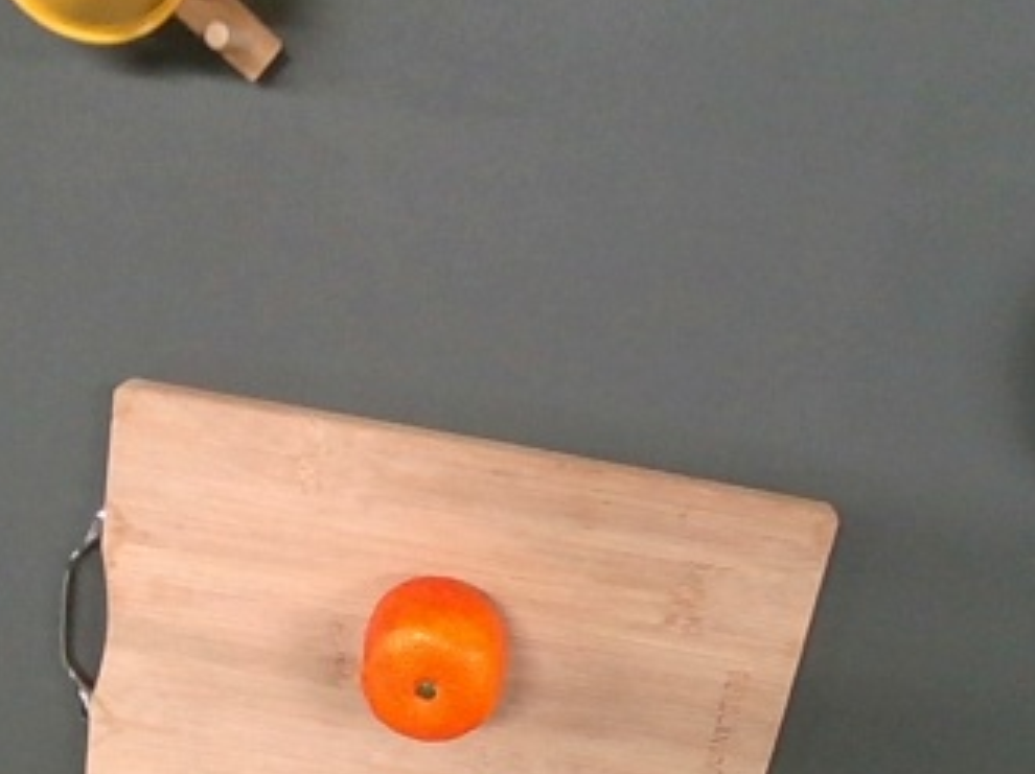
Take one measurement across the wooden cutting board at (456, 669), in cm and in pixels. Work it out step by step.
Real size ≈ 32.4 cm
Edge pixels: (108, 608), (778, 726)
Size in the image = √((778 - 108)² + (726 - 608)²) = 680 px
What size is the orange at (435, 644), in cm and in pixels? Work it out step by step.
Real size ≈ 7.2 cm
Edge pixels: (435, 578), (435, 741)
Size in the image = 741 - 578 = 163 px
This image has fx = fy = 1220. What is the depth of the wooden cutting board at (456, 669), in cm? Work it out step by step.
Depth = focal length × real size / size in the image = 1220 × 32.4 / 680 = 58.1 cm
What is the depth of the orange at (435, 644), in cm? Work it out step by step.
Depth = focal length × real size / size in the image = 1220 × 7.2 / 163 = 53.9 cm
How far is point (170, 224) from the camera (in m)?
0.529
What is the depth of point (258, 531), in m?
0.560
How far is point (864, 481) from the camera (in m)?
0.554
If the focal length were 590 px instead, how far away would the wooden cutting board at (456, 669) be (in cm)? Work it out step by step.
Depth = focal length × real size / size in the image = 590 × 32.4 / 680 = 28.1 cm
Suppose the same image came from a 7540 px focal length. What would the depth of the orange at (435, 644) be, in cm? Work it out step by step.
Depth = focal length × real size / size in the image = 7540 × 7.2 / 163 = 333.1 cm
